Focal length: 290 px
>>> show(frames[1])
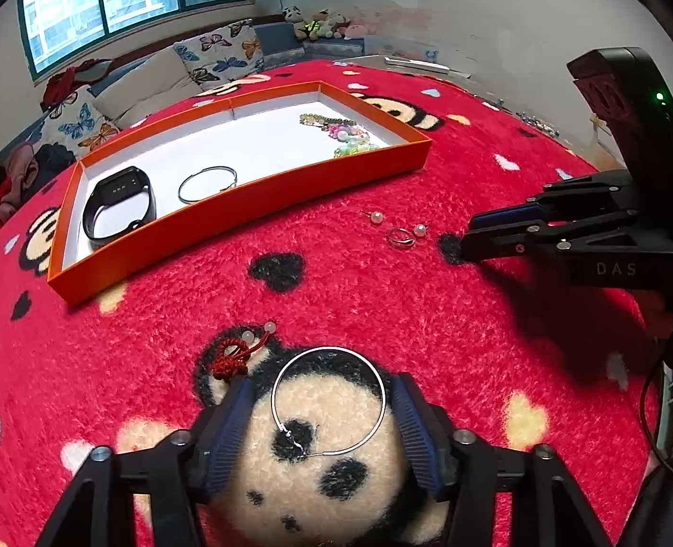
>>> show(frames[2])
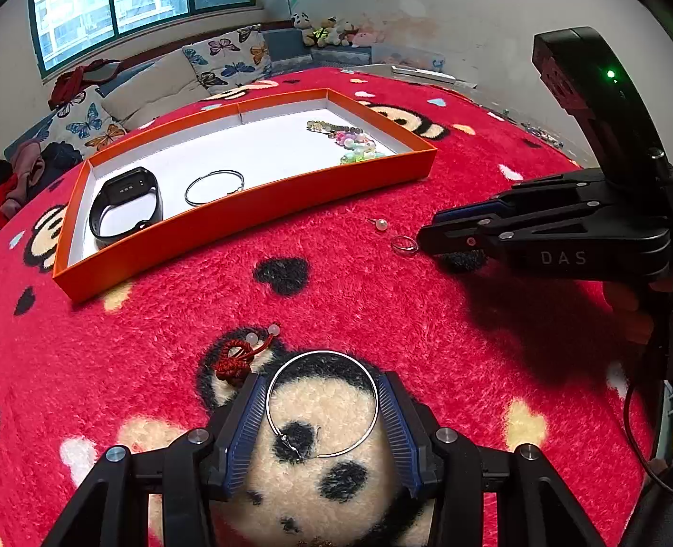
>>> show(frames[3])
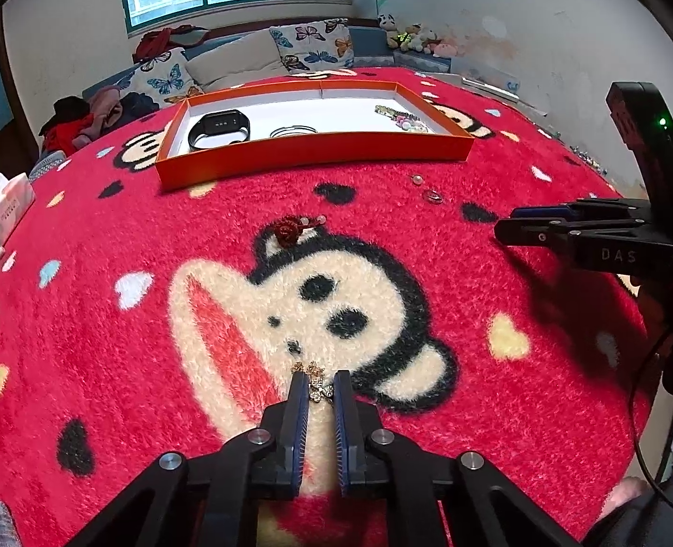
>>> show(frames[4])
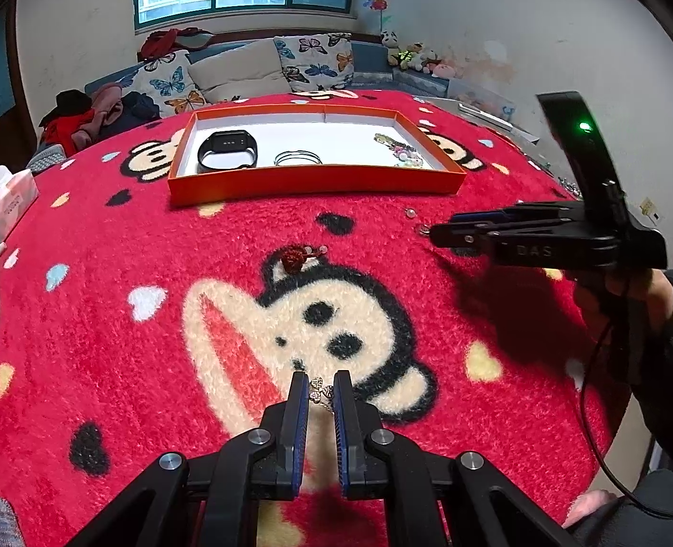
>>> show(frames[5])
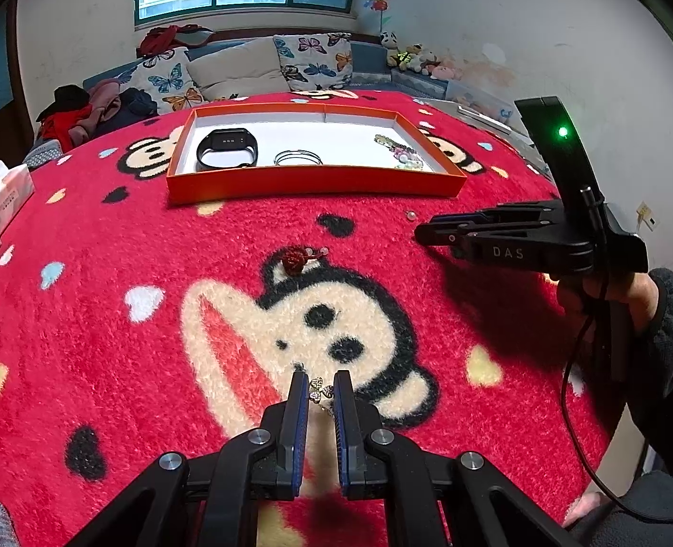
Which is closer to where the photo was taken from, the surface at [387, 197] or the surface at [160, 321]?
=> The surface at [160, 321].
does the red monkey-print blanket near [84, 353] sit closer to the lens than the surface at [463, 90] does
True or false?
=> True.
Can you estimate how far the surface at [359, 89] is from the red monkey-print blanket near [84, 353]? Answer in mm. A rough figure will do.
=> 2263 mm.
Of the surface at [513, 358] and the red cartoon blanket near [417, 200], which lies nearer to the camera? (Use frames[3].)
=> The surface at [513, 358].
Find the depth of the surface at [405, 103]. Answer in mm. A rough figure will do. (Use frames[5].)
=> 546 mm.
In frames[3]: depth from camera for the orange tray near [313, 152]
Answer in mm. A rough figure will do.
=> 232 mm.
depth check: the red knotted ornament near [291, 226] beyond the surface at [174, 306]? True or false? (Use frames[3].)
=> True.
